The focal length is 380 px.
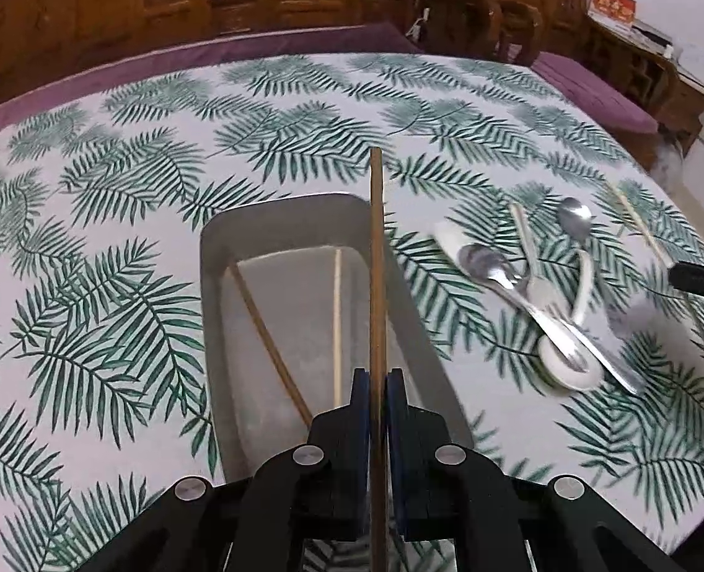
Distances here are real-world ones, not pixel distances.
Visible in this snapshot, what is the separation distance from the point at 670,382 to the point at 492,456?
20.0 centimetres

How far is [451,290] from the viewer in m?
0.293

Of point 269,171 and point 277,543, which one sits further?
point 269,171

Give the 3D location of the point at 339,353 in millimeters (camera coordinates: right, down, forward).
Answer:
(-9, 45, 252)

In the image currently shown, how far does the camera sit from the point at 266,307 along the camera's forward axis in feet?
0.887

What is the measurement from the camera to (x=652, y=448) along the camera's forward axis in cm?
21.1

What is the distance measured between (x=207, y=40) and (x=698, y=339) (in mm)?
1353

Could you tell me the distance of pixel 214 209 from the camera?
33.3 cm

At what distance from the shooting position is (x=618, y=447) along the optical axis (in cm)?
21.4

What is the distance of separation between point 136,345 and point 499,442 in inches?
10.31

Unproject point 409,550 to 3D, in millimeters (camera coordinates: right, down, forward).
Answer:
(30, 152, 179)

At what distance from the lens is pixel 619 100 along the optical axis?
926mm

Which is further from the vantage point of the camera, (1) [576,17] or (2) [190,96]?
(1) [576,17]

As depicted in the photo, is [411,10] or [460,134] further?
[411,10]

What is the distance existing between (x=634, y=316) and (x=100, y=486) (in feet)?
1.497

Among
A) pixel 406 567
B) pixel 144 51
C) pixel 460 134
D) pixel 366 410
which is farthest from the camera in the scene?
pixel 144 51

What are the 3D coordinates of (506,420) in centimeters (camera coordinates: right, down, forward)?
(10.2, 9.1, 23.0)

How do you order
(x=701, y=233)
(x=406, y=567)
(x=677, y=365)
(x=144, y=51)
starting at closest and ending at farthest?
1. (x=406, y=567)
2. (x=677, y=365)
3. (x=144, y=51)
4. (x=701, y=233)

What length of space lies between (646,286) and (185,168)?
507 mm

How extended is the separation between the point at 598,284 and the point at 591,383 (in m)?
0.124

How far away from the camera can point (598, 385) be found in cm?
24.6

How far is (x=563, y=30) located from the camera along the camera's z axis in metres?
1.142

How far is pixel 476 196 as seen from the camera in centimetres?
36.8
